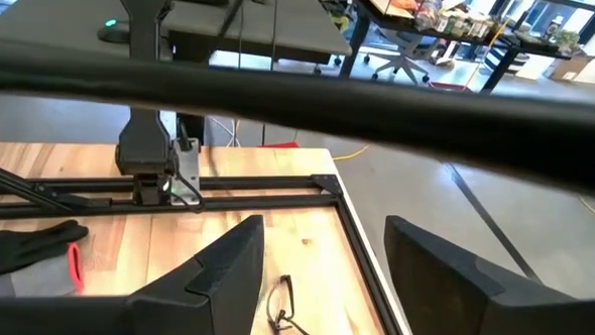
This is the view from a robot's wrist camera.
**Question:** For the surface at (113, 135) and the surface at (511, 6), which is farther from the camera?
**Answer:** The surface at (511, 6), I'd say.

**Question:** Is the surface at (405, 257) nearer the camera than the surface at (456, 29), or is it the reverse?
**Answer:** Looks like the surface at (405, 257).

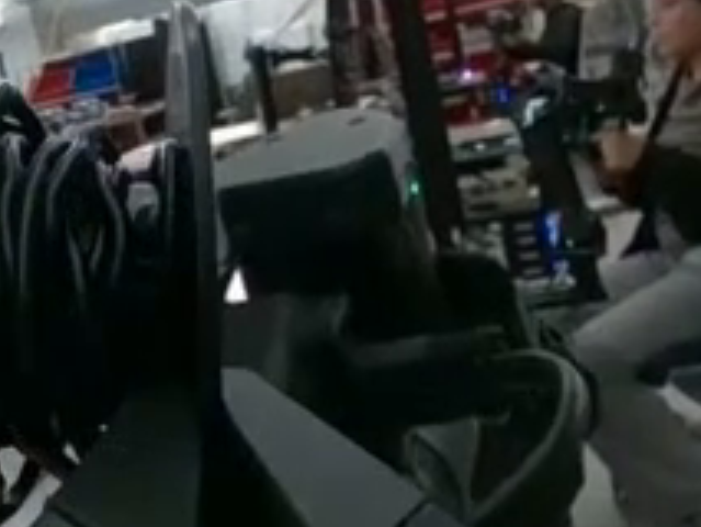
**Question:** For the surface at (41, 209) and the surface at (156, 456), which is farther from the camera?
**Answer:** The surface at (41, 209), I'd say.

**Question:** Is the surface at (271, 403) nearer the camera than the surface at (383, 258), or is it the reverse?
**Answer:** Looks like the surface at (271, 403).

